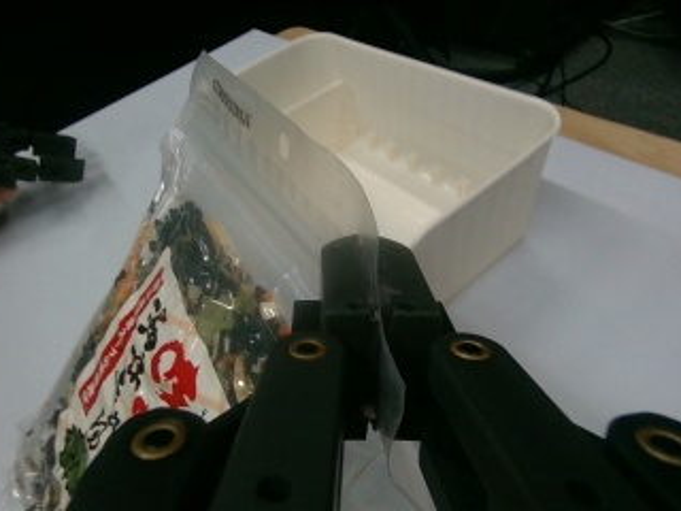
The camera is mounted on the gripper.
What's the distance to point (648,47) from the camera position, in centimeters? 157.3
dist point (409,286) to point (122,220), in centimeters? 39.5
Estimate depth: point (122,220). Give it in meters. 0.418
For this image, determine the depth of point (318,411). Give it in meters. 0.059
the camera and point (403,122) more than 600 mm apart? No.
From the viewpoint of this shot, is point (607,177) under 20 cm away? No.
